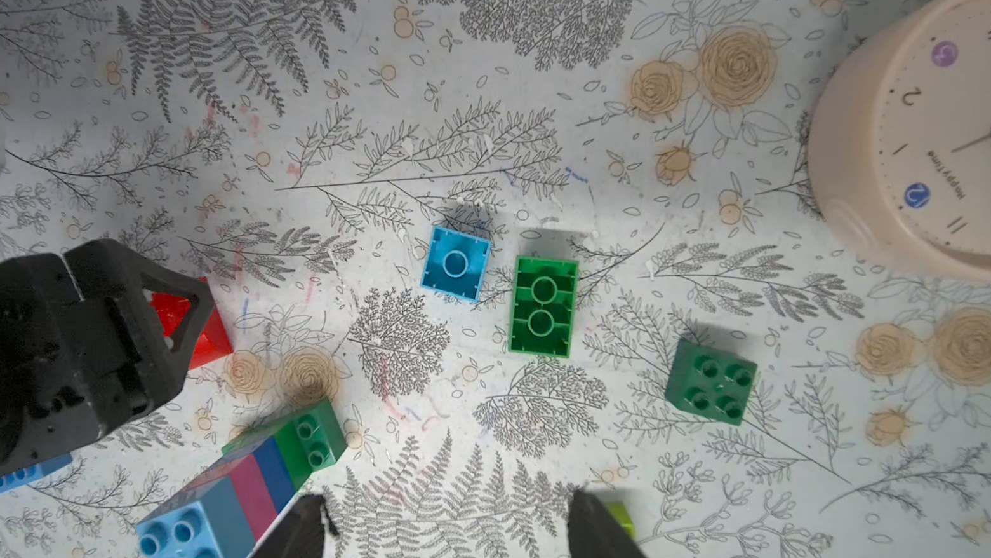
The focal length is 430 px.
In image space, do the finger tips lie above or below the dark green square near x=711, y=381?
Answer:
In the picture, the finger tips are below the dark green square near x=711, y=381.
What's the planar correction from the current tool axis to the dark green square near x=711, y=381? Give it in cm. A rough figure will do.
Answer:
The alignment correction needed for the dark green square near x=711, y=381 in the tool frame is 13 cm right and 5 cm down.
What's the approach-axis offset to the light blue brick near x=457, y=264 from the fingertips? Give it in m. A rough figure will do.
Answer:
Around 0.14 m forward.
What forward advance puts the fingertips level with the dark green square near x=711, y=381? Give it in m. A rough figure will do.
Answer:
Approximately 0.11 m.
